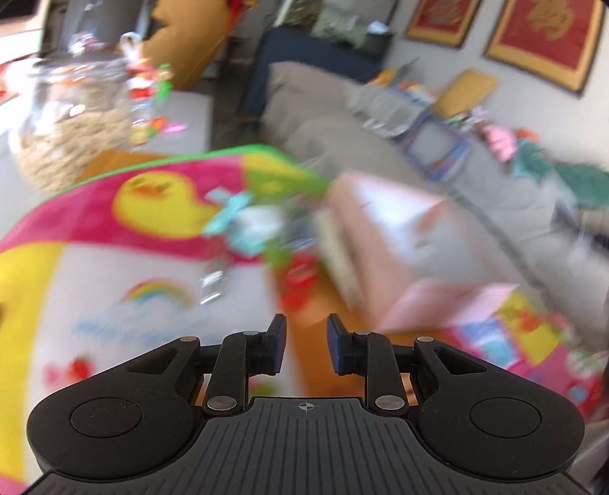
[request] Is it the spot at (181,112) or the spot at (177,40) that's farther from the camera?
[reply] The spot at (177,40) sits farther back.
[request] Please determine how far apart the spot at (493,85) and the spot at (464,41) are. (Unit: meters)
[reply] Best guess: 0.501m.
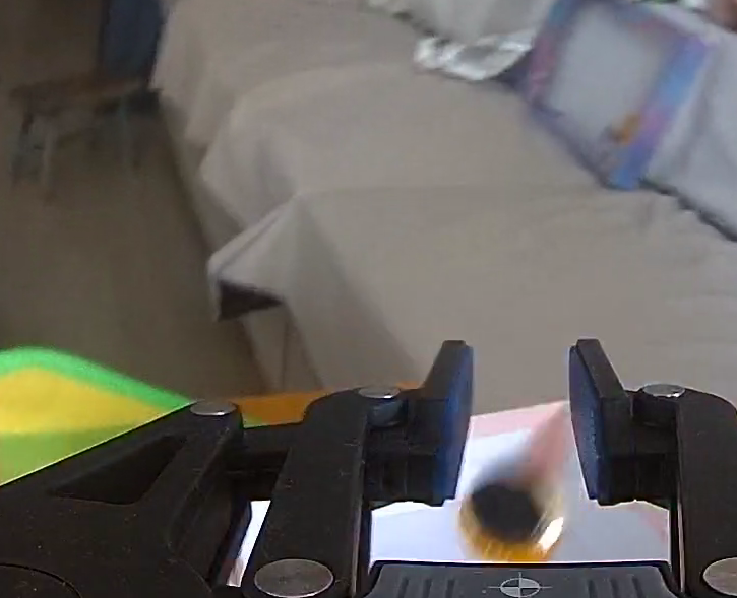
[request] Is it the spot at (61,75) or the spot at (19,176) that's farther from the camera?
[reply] The spot at (61,75) sits farther back.
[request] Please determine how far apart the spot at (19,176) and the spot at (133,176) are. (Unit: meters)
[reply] Best guess: 0.291m.
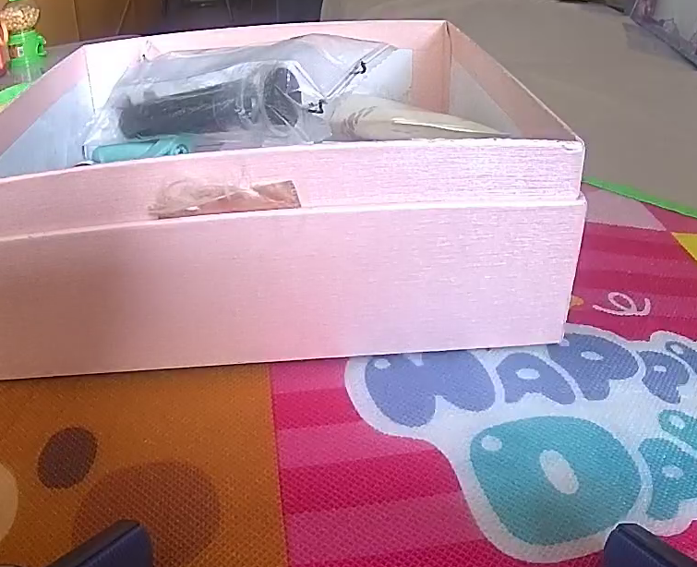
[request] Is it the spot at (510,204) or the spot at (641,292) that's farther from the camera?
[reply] The spot at (641,292) sits farther back.
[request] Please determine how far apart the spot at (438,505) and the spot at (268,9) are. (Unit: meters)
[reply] Best guess: 3.573m.
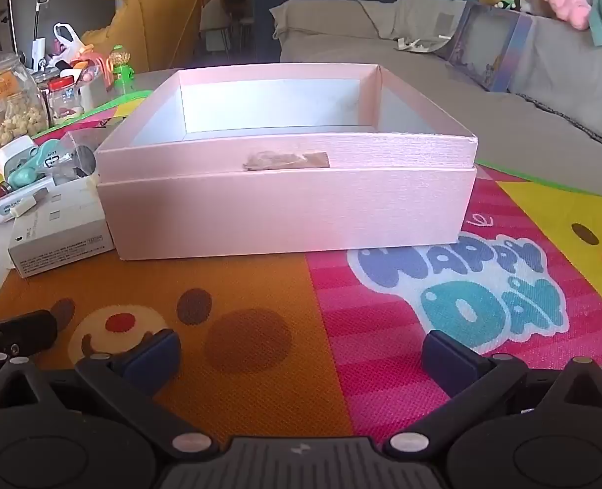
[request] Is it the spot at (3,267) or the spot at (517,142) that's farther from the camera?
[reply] The spot at (517,142) sits farther back.
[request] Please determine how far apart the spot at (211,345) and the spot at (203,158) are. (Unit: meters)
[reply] Best guess: 0.086m.
